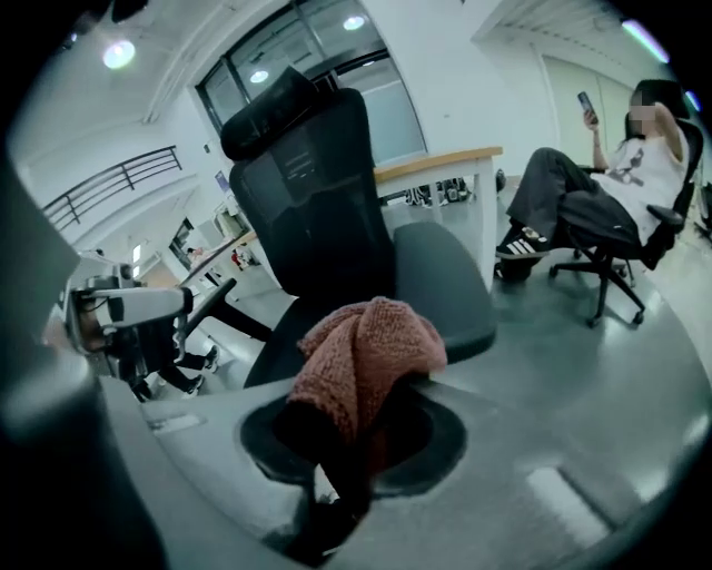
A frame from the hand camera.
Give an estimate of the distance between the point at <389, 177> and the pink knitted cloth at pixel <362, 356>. About 48.4cm.
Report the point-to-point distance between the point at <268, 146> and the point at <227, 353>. About 172.6cm.
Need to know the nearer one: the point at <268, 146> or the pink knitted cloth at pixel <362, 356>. The pink knitted cloth at pixel <362, 356>.
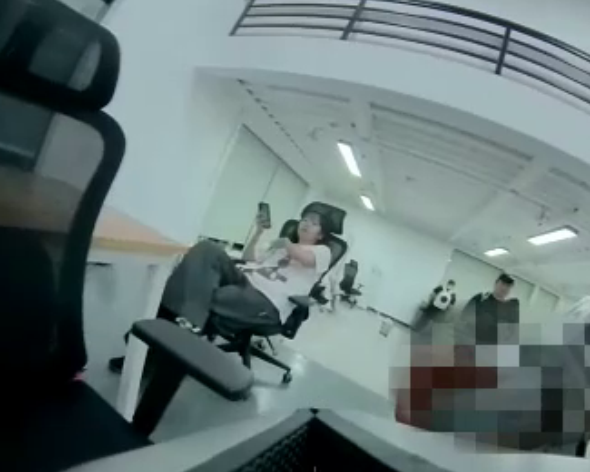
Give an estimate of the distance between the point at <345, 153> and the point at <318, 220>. About 234.5cm.
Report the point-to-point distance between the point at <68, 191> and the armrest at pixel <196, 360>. About 37.8cm.
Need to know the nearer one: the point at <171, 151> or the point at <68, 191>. The point at <68, 191>.
